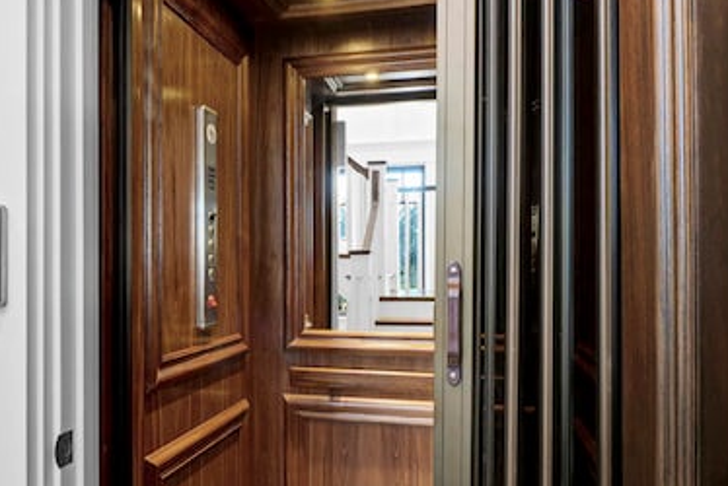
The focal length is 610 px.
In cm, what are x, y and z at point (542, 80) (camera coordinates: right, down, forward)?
(28, -26, 101)

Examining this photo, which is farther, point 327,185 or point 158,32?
point 327,185

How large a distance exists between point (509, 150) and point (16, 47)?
77 centimetres

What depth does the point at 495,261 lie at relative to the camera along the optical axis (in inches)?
39.7

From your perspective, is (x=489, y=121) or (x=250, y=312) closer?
(x=489, y=121)

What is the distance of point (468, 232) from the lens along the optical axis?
980 millimetres

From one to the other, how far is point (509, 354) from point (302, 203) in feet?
4.39

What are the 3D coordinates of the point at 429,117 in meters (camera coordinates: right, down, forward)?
(0.23, -0.45, 2.24)

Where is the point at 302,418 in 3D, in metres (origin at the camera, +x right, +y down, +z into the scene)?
(-0.23, 0.64, 2.15)

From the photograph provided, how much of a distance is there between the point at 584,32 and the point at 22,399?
105 centimetres

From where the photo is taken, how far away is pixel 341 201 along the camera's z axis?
2.27 metres

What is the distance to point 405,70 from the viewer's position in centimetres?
219

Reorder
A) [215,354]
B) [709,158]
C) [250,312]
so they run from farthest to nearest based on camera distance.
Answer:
1. [250,312]
2. [215,354]
3. [709,158]

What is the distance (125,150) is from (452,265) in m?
0.67

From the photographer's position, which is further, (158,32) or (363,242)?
(363,242)

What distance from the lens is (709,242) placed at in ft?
1.85

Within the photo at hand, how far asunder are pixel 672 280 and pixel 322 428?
1663 millimetres

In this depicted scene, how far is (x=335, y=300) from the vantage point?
7.28ft

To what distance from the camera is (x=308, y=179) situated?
2.21 m

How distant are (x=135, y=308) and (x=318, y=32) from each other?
4.60 feet

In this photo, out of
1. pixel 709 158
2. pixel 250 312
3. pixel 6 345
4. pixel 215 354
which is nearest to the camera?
pixel 709 158

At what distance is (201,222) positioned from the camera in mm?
1764

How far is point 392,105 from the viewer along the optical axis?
225 centimetres
